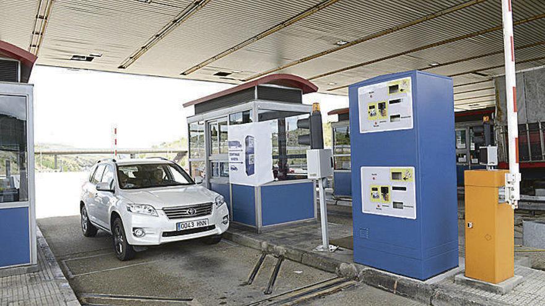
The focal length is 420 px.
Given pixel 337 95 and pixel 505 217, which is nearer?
pixel 505 217

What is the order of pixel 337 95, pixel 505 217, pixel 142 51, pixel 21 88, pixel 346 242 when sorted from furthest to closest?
pixel 337 95 > pixel 142 51 > pixel 346 242 > pixel 21 88 > pixel 505 217

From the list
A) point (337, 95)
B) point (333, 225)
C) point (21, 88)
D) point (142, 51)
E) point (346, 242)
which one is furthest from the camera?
point (337, 95)

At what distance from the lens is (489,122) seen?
43.3 feet

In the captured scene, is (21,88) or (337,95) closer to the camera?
(21,88)

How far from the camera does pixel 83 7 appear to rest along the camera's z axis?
8859 mm

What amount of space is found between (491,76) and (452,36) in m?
7.44

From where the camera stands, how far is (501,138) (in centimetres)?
998

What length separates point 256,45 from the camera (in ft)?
41.1

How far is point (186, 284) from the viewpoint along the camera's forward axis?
5582mm

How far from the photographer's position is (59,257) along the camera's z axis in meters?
7.19

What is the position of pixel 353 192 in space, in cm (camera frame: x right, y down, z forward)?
(108, 53, 559)

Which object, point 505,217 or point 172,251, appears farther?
point 172,251

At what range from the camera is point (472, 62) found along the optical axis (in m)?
15.2

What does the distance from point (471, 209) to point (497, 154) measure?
6.46m

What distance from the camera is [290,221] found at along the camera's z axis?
848 centimetres

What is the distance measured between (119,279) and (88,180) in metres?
3.73

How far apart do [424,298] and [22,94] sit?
5778mm

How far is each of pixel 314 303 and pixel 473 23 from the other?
895 centimetres

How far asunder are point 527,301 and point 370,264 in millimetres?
1796

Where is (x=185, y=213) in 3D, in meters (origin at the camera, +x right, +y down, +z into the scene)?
(-1.40, 0.97, 6.75)

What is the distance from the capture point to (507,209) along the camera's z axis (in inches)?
180

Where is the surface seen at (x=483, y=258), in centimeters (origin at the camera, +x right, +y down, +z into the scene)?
(225, 113, 449)
